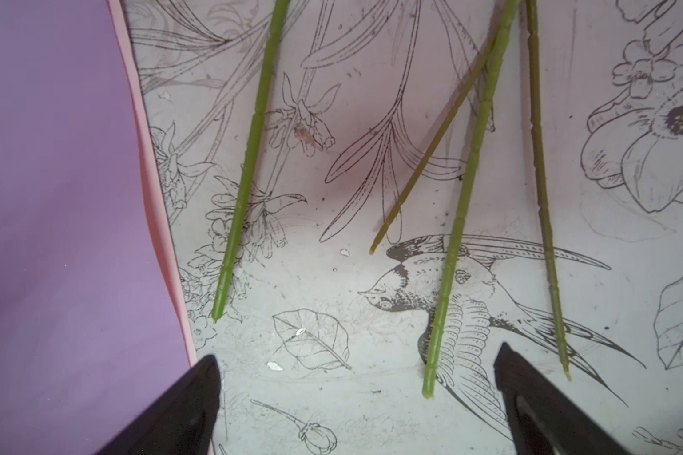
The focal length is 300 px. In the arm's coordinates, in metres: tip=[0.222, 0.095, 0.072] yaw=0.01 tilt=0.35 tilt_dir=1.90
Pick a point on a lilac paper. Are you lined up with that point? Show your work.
Lilac paper: at (63, 345)
Going straight down, the gripper lands at: (369, 284)
Gap right in the picture ≈ -0.179 m
Gap up in the picture ≈ -0.040 m
Picture right, in the arm's axes = (cos(yaw), sin(yaw)) = (cos(0.01), sin(0.01)) = (1.000, 0.010)
Picture up, in the arm's axes = (-sin(yaw), cos(yaw)) = (-0.010, 1.000)
Move = gap right * picture right + gap up * picture up = -0.179 * (1.000, 0.010) + (-0.040) * (-0.010, 1.000) = (-0.179, -0.042) m
Goal = tip + move = (0.222, 0.095) + (-0.179, -0.042) = (0.043, 0.053) m
Length of the move = sqrt((-0.179)^2 + (-0.042)^2) = 0.184 m
Lined up (within 0.02 m)? 0.184 >= 0.02, so no
